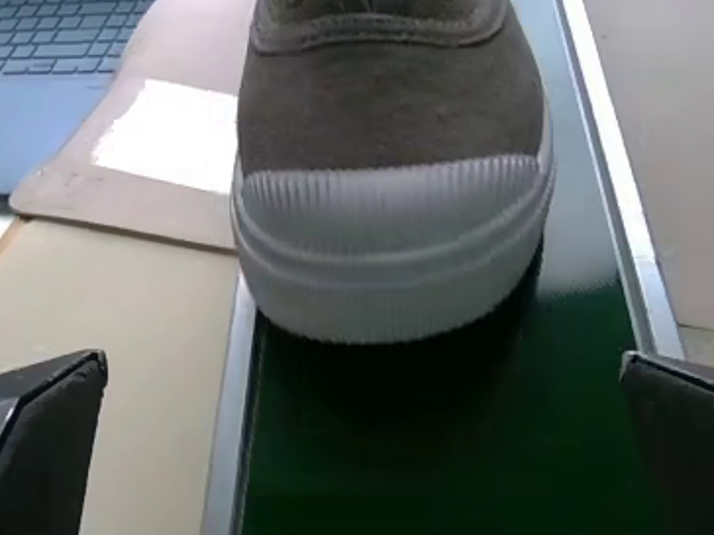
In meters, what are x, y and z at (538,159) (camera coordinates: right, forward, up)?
(0.038, 0.168, 0.022)

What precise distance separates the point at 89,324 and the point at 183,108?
0.356 ft

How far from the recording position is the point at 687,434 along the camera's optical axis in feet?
0.29

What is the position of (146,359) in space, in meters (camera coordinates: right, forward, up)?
(-0.061, 0.219, -0.027)

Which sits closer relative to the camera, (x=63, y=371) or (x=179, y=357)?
(x=63, y=371)

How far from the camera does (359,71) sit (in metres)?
0.16

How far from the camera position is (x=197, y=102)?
30.7cm

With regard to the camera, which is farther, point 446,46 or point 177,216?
point 177,216

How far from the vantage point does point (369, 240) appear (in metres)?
0.16

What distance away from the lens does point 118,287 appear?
242 millimetres

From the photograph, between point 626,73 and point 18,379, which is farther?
point 626,73

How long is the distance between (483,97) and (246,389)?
82 millimetres

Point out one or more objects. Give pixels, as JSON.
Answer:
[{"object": "green conveyor belt", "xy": [459, 518]}]

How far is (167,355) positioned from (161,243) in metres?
0.05

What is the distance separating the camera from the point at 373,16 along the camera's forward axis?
162 mm

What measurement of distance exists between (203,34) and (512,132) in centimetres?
22.2

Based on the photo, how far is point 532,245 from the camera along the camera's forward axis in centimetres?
17.3

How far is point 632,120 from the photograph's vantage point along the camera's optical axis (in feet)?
1.00
